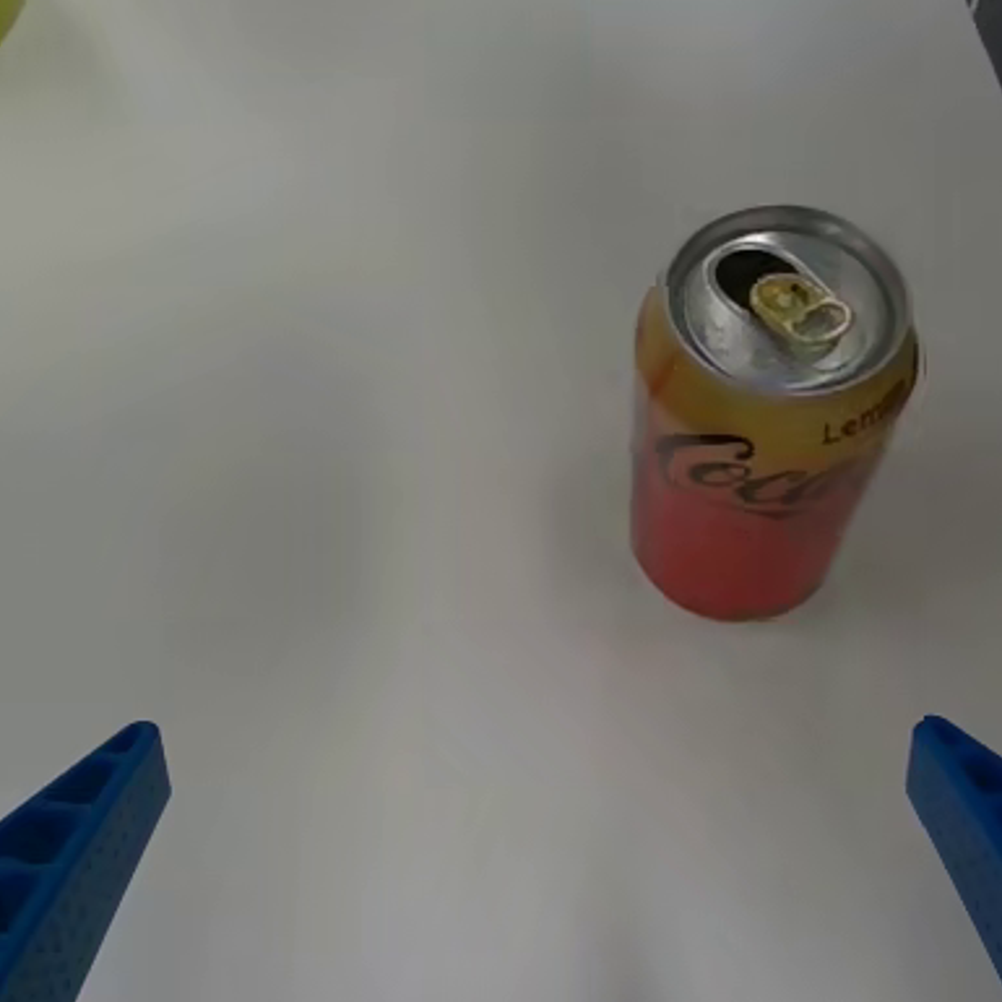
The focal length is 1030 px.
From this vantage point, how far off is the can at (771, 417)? 222 mm
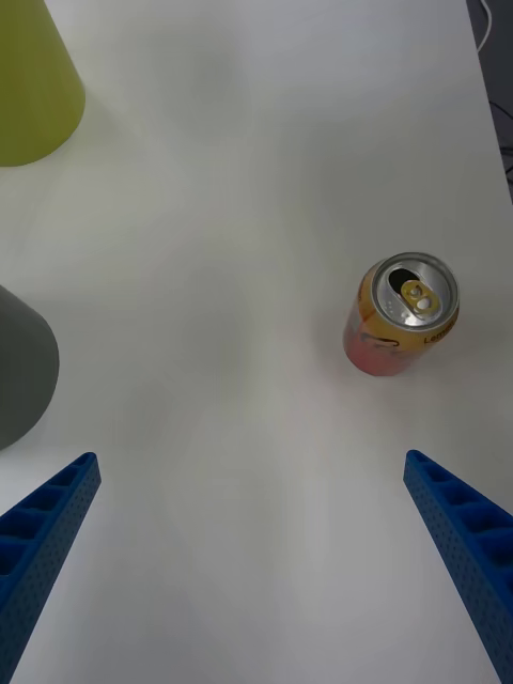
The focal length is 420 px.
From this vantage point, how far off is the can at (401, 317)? 264 mm
